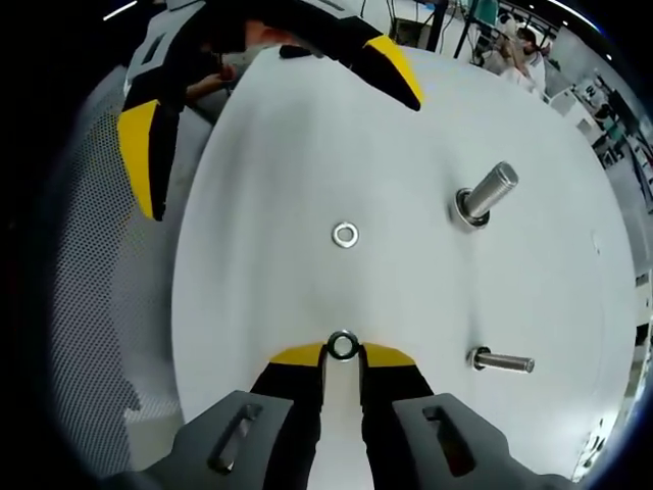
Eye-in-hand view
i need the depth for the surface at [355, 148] Its depth is about 0.180 m.
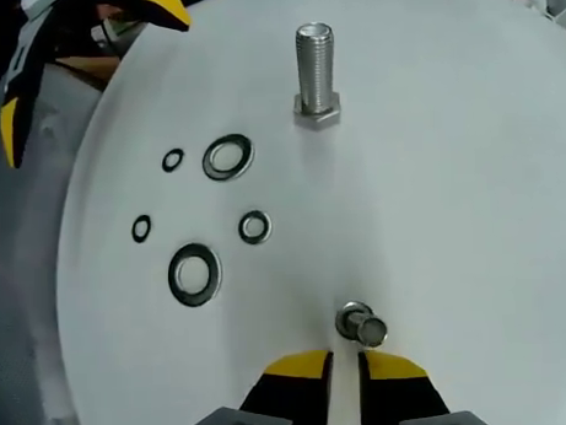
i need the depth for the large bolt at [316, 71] Its depth is about 0.125 m.
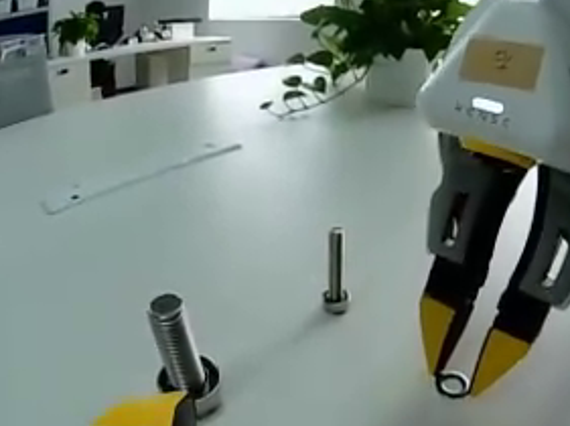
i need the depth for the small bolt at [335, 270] Its depth is about 0.274 m.
